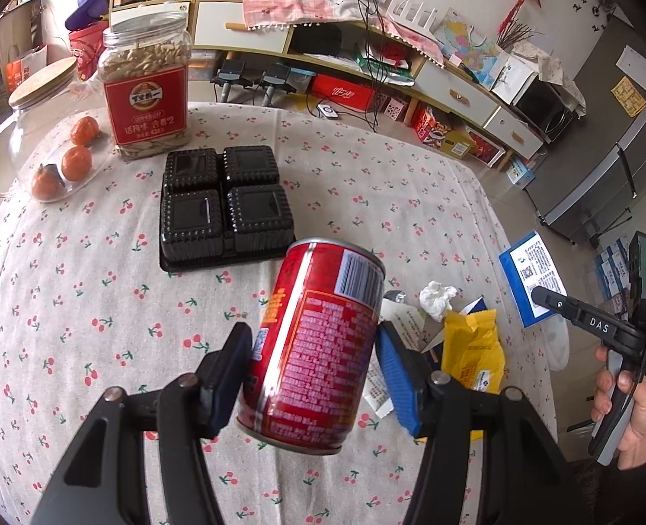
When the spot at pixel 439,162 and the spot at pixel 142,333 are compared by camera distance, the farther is the spot at pixel 439,162.
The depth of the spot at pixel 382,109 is 1.124 metres.
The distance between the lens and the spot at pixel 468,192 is 0.384 metres.
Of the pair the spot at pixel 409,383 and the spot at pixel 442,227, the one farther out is the spot at pixel 442,227.
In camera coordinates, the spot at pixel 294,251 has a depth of 0.110 metres.
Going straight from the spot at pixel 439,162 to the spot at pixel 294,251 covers 0.390 metres.
